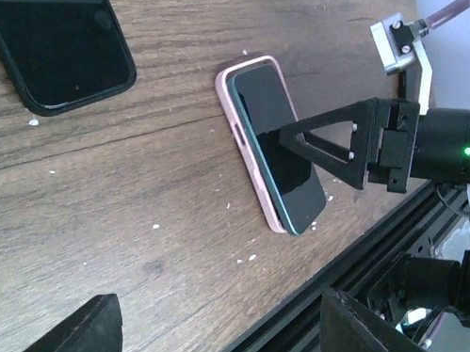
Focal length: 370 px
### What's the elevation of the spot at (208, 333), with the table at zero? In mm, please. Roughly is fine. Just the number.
0

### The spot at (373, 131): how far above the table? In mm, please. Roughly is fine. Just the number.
102

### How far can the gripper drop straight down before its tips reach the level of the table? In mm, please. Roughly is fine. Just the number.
153

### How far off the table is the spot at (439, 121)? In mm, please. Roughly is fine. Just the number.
131

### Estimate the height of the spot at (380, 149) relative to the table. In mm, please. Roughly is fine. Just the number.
101

